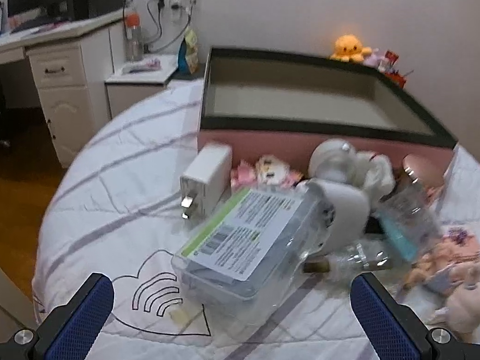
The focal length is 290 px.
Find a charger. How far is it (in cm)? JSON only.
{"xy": [204, 181], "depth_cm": 19.8}
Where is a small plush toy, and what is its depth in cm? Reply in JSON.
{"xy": [348, 49], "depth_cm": 110.6}
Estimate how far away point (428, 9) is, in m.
0.993
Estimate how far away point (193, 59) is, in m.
1.266
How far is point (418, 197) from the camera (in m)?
0.202
